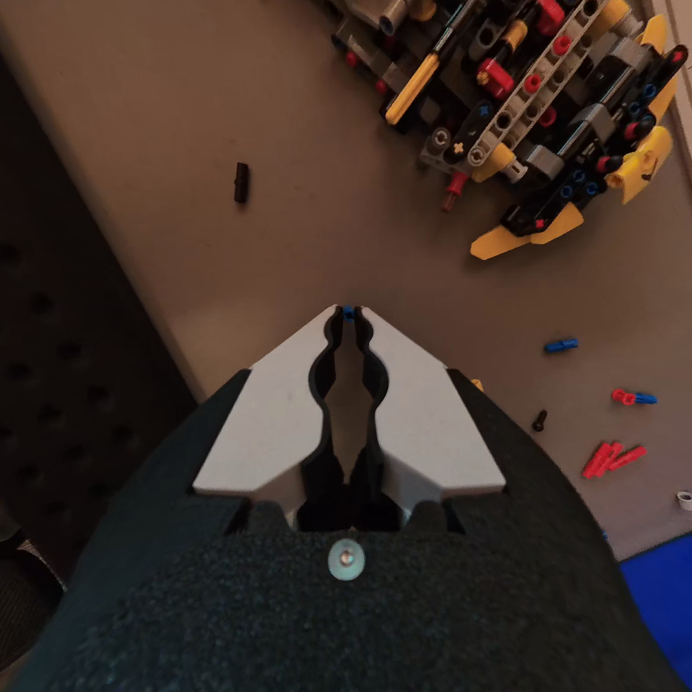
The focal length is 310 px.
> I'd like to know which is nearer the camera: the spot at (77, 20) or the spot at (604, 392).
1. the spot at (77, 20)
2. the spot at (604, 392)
1. the spot at (77, 20)
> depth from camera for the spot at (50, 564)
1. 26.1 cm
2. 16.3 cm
2. 16.3 cm
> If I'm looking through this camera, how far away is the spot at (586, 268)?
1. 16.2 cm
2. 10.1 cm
1. 16.2 cm
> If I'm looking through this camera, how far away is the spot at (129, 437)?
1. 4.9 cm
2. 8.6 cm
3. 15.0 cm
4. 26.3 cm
3. 15.0 cm
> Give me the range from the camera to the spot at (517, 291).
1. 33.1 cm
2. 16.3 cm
2. 16.3 cm
